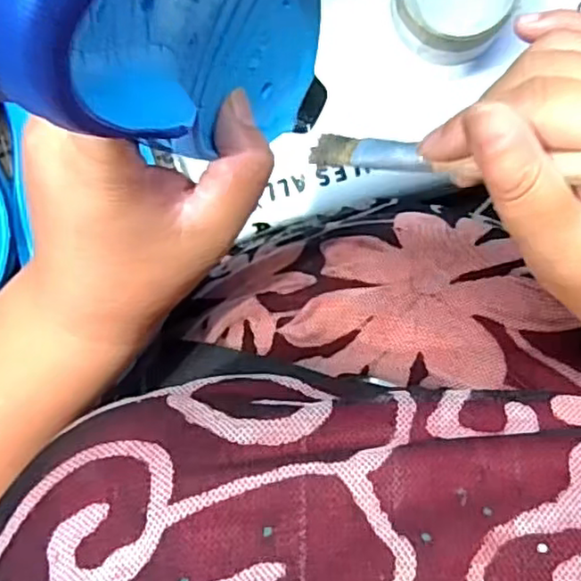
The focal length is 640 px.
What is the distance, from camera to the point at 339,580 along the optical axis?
0.541 feet

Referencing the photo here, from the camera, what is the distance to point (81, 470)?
20.1 centimetres

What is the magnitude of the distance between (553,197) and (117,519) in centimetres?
16.4

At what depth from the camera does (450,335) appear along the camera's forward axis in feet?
0.915

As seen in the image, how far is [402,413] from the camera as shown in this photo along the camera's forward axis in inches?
8.22

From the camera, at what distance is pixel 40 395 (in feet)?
0.876

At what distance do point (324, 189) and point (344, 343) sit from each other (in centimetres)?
20.7

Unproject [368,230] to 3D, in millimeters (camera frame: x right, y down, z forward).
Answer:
(42, -32, 340)

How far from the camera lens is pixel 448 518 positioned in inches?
6.98

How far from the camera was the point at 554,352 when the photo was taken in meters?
0.275

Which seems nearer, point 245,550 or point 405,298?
point 245,550

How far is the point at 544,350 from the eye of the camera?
276 millimetres

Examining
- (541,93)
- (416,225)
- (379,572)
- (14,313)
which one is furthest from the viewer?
(416,225)

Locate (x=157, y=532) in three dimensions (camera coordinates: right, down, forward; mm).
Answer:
(-36, 67, 182)

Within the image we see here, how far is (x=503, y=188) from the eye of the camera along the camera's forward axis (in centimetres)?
19.9

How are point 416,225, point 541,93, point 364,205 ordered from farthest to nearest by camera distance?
point 364,205 → point 416,225 → point 541,93

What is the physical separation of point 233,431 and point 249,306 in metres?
0.117

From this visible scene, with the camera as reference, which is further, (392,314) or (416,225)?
(416,225)

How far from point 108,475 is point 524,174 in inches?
6.11

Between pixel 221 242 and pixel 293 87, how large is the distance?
0.082 meters

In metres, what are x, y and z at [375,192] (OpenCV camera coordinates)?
(0.062, -0.070, 0.454)

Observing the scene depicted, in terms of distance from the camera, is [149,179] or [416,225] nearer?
[149,179]

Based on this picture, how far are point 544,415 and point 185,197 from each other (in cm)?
14.9
